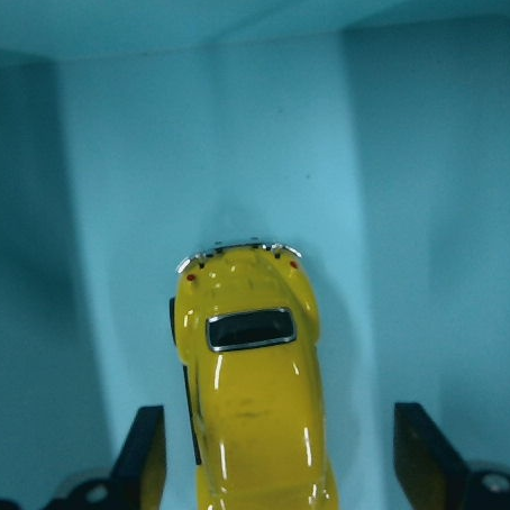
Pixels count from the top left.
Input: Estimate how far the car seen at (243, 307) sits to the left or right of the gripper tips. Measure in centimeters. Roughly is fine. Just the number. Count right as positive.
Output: -1
